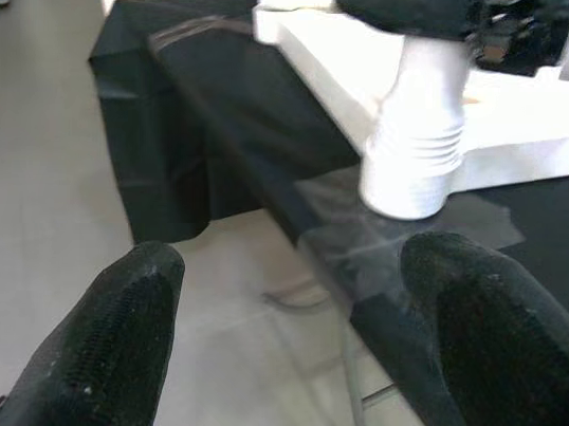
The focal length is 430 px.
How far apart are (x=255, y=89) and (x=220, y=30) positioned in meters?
0.21

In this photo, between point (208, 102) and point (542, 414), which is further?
point (208, 102)

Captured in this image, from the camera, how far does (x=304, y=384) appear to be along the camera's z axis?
0.88 m

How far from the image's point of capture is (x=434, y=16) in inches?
7.78

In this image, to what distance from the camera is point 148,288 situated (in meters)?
0.08

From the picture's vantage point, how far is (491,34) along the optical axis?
0.628ft

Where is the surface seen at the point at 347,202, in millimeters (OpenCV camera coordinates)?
(42, -7, 290)

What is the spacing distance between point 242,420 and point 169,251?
0.82m

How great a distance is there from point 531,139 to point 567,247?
0.07 metres

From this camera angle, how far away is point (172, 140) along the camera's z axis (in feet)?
2.89

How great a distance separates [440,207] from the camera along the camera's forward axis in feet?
0.90

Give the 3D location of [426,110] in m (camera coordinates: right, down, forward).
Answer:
(0.075, -0.054, 0.229)

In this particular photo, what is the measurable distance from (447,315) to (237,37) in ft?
1.78

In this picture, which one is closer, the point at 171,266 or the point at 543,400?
the point at 543,400

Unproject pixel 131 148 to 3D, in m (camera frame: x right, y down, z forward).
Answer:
(-0.326, -0.138, 0.906)

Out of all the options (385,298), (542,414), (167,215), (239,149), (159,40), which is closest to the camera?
(542,414)

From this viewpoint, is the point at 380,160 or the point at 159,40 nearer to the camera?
the point at 380,160

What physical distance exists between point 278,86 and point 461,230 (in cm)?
24.5

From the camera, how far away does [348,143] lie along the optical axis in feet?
1.14

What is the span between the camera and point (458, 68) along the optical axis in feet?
0.71

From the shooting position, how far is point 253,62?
483mm

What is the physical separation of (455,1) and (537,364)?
0.18m

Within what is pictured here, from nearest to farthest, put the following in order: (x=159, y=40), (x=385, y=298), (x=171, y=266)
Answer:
(x=171, y=266) → (x=385, y=298) → (x=159, y=40)
